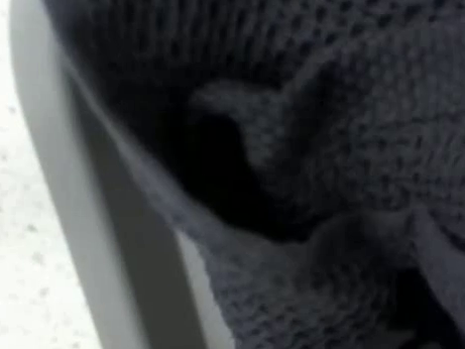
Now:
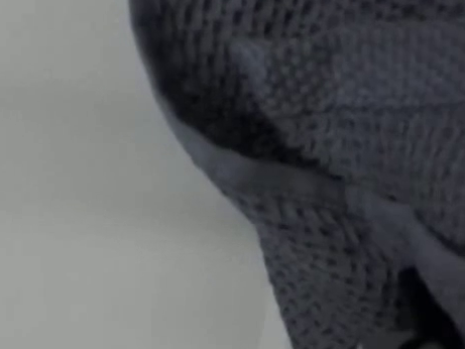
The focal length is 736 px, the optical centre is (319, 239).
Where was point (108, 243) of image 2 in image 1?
out of view
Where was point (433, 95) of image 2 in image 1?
moved
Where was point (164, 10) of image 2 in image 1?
moved
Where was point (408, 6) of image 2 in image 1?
moved
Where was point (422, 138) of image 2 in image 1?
moved
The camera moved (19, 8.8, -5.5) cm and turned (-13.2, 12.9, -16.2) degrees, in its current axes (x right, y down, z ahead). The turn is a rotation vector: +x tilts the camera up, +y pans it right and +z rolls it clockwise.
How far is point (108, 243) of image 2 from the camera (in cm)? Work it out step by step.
In image 1: out of view, so can't triangulate
Estimated depth ≈ 30.9 cm
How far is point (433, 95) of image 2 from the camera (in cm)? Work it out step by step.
In image 1: it moved, so can't triangulate
Estimated depth ≈ 14.7 cm
